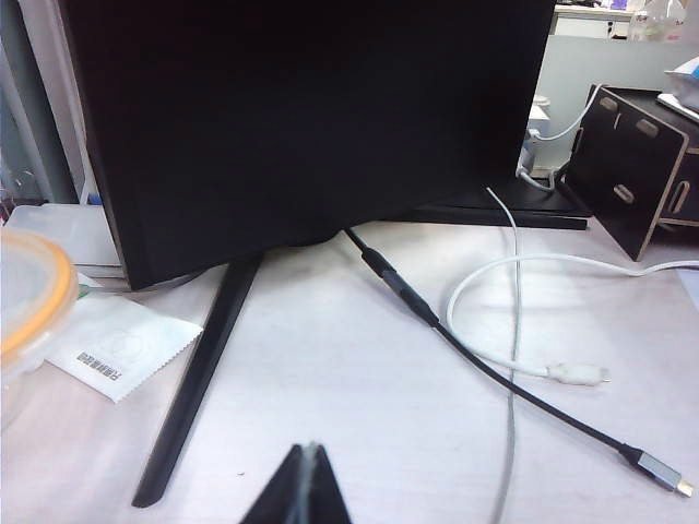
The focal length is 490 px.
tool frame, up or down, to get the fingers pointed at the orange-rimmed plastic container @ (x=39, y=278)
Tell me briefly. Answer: It's down in the gripper's frame.
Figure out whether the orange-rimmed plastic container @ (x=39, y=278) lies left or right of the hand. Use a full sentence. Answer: To bring the tool in line with the orange-rimmed plastic container @ (x=39, y=278), nudge it left.
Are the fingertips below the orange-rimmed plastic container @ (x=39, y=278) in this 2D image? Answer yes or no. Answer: Yes.
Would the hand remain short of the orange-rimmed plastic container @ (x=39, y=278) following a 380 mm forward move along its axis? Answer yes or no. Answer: No
